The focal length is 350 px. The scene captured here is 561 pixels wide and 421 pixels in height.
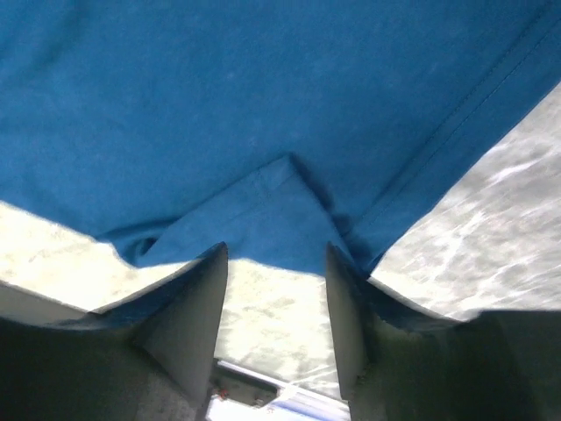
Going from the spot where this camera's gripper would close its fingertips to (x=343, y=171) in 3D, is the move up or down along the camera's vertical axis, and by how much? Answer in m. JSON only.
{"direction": "up", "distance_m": 0.038}

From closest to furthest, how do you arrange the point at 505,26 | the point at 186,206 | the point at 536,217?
the point at 505,26, the point at 536,217, the point at 186,206

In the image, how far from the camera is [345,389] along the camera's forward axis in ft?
0.315

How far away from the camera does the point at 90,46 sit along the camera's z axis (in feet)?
0.502

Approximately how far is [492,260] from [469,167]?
0.074 meters

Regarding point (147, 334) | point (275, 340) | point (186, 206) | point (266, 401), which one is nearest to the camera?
point (147, 334)

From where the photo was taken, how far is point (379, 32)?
0.427ft

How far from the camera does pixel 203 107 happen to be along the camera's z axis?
165 mm

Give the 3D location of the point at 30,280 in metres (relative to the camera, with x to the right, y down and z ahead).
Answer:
(-0.244, 0.068, 0.323)

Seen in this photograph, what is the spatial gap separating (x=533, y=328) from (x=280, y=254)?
19.0cm

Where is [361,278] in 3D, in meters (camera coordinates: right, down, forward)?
(0.022, 0.021, 0.103)

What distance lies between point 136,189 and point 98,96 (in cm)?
6.1

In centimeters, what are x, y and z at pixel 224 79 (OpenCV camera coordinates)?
(-2.8, -5.8, 15.4)

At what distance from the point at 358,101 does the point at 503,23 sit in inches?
2.26

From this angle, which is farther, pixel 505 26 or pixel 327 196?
pixel 327 196

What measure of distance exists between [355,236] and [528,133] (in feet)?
0.326

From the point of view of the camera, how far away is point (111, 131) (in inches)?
7.25

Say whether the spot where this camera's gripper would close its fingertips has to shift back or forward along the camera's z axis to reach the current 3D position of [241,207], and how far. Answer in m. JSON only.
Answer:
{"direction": "forward", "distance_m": 0.052}

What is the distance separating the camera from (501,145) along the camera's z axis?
15.4 centimetres

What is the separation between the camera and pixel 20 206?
0.245 meters

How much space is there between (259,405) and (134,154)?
37.6cm

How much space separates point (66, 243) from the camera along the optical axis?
268mm

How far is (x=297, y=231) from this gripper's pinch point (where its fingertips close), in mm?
59

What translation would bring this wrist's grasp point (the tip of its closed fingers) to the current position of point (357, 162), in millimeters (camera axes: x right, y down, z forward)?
(40, -41, 22)

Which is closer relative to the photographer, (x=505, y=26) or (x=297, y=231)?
(x=505, y=26)

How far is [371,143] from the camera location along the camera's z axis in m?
0.163

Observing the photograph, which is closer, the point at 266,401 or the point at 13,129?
the point at 13,129
